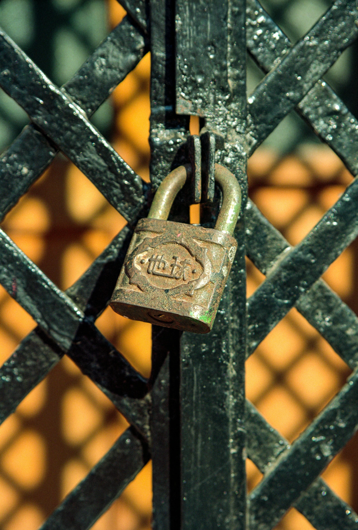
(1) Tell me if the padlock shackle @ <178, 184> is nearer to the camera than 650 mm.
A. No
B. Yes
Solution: B. Yes
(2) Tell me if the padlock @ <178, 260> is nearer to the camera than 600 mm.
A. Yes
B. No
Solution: A. Yes
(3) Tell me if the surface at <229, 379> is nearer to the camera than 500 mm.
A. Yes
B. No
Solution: A. Yes
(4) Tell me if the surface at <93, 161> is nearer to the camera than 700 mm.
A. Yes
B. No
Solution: A. Yes
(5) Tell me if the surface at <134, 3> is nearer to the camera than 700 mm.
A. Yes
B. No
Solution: A. Yes
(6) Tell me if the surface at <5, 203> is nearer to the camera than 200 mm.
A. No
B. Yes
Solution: A. No
